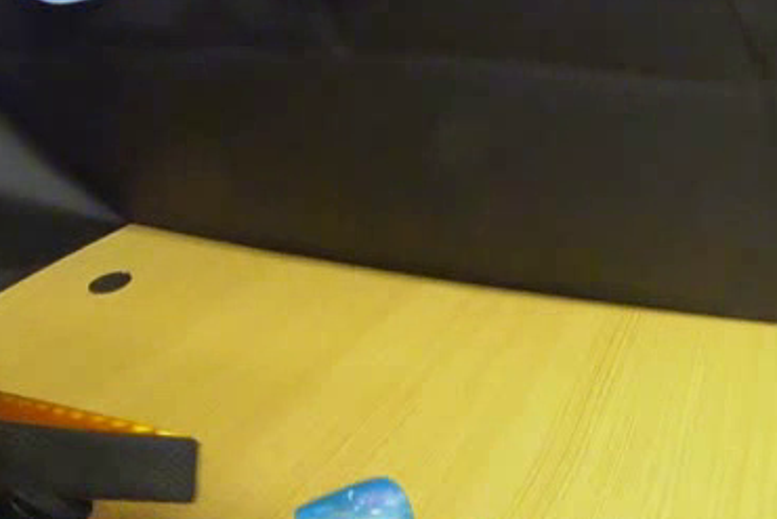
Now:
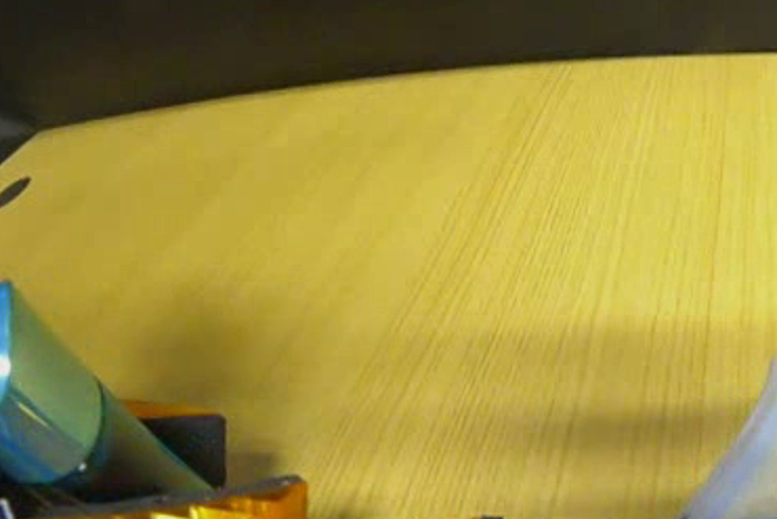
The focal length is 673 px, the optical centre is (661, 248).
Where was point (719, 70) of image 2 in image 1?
[751, 334]
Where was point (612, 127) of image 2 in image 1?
[668, 373]
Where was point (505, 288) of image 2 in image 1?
[589, 489]
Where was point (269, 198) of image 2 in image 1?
[391, 377]
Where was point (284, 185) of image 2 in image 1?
[403, 369]
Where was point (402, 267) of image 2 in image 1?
[510, 460]
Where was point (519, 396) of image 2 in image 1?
out of view
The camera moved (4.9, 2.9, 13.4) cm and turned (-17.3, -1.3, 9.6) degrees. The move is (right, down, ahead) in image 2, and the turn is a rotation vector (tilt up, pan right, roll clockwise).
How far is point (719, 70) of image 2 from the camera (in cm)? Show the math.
Match in image 1: (751, 334)
Lens distortion: too large to triangulate
Depth ~ 42.2 cm
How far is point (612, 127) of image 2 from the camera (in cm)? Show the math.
Match in image 1: (668, 373)
Lens distortion: too large to triangulate
Depth ~ 37.7 cm
